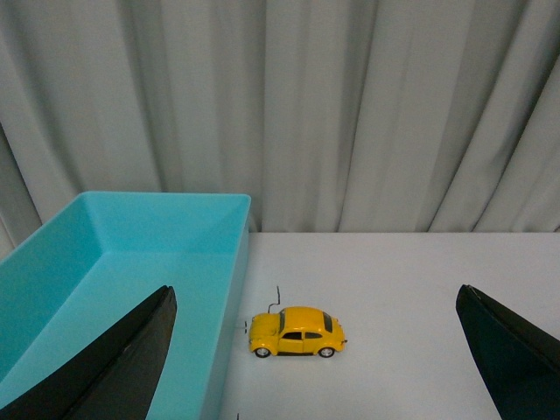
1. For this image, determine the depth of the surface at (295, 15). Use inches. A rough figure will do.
15 inches
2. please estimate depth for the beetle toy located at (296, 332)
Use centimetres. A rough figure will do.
36 centimetres
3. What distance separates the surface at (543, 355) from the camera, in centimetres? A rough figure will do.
7 centimetres
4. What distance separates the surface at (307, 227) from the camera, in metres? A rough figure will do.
0.58 metres
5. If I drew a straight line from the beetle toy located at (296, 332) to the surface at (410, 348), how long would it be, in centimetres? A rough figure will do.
13 centimetres
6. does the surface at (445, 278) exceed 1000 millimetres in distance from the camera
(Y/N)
N
